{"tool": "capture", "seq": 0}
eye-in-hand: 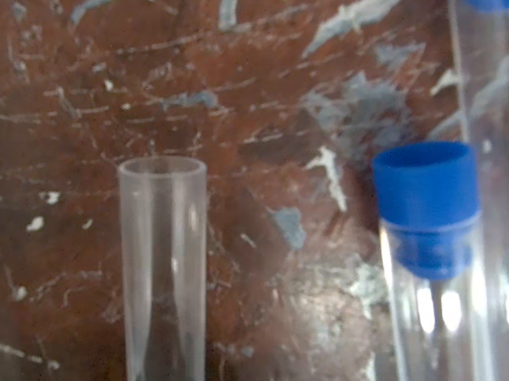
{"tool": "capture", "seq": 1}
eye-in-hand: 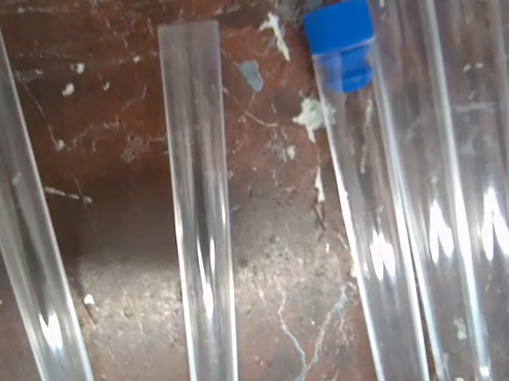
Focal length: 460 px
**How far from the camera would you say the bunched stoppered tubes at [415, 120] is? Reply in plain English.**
0.138 meters, roughly.

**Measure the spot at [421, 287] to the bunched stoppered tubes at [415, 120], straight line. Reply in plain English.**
Somewhere around 0.048 meters.

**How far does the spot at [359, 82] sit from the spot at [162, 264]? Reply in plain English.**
Around 0.071 meters.

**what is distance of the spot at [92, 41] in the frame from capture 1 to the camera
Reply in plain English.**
Close to 0.114 meters.

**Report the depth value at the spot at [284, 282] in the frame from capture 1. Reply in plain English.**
Somewhere near 0.144 meters.

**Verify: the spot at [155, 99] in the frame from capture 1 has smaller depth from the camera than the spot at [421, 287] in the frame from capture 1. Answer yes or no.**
yes

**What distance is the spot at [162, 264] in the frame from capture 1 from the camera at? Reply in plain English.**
That's 0.134 meters.

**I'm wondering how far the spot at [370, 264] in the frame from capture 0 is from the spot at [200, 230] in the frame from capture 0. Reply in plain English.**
approx 0.034 meters

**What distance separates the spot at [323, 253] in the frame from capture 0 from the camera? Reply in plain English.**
Its depth is about 0.095 meters.

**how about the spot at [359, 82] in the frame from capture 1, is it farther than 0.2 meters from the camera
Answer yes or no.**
no

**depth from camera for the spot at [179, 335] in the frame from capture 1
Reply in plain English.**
0.141 meters.

